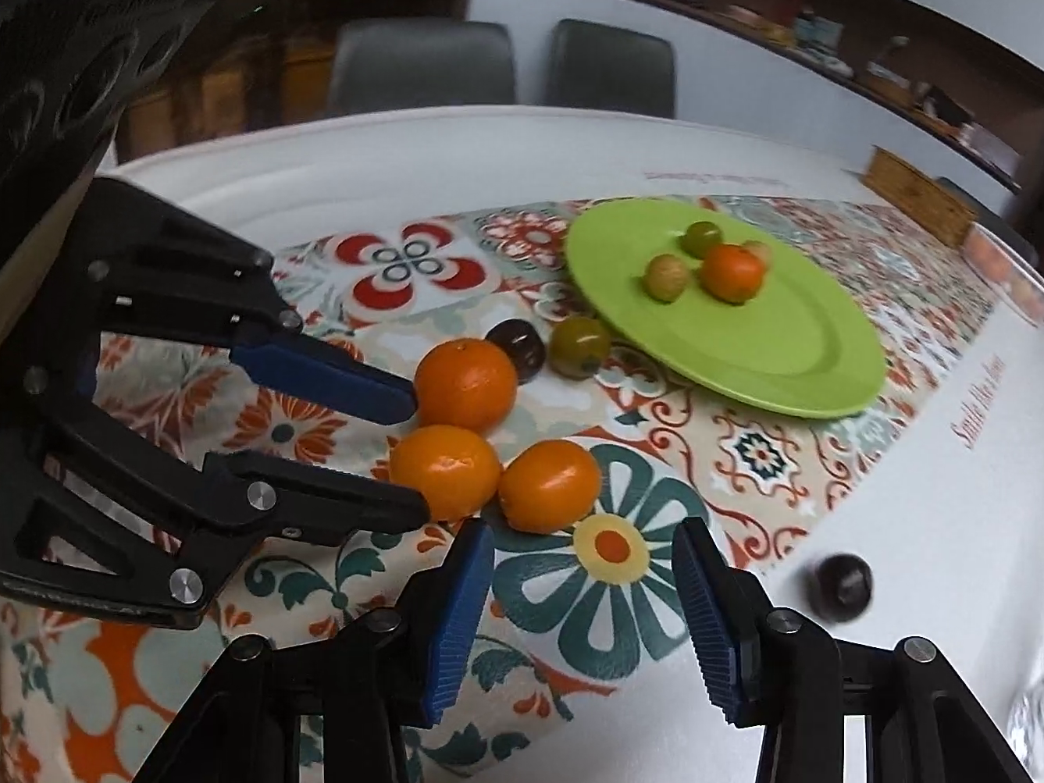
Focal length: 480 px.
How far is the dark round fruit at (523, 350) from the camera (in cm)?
20.1
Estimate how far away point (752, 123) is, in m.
1.470
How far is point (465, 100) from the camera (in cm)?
79.7
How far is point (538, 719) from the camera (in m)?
0.120
